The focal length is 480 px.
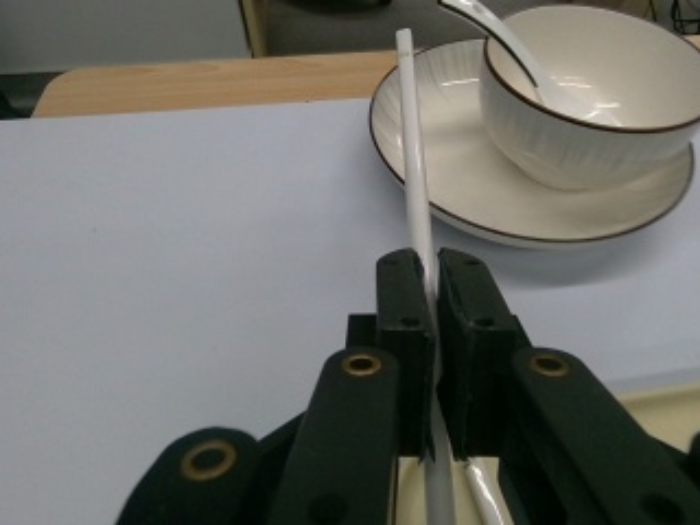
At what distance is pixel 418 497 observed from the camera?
173mm

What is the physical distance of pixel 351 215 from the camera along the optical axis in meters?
0.265

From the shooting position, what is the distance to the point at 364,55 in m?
0.399

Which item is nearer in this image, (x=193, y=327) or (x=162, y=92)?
(x=193, y=327)

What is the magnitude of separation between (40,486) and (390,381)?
184 mm

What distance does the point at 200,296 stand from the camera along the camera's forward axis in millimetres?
236

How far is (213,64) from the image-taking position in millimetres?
399

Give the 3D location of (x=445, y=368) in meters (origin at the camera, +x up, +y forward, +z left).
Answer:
(-0.020, 0.088, -0.018)

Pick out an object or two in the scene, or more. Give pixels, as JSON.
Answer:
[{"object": "white chopstick", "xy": [414, 165]}]

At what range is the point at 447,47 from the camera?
309mm

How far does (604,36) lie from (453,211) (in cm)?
13.1

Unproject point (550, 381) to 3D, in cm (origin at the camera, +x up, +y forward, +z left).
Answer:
(-1.7, 6.7, -2.9)

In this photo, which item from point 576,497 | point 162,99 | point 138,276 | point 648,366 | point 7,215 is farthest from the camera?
point 162,99

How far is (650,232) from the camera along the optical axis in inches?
9.83

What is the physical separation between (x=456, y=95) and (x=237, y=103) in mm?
165

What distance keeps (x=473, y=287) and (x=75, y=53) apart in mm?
1567

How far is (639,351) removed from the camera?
0.685ft

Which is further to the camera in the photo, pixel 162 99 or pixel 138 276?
pixel 162 99
